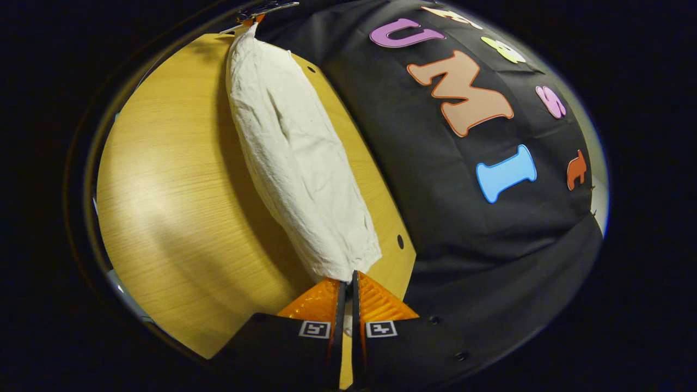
Depth to the spot at pixel 218,282, please. 103 millimeters
How far from the camera would you say the spot at pixel 372,191 is? 542 millimeters
Determine whether the spot at pixel 410,162 is positioned at a distance of less than 300 millimeters from the camera. Nope
Estimate the distance from the camera to the spot at pixel 485,265. 557 millimeters
How far is the spot at pixel 213,228 from me, looking through this camera? 123 millimeters
I want to know how far the spot at pixel 463,179 is from the camera. 542 millimeters
What's the camera's distance to the spot at pixel 488,264? 552 millimeters
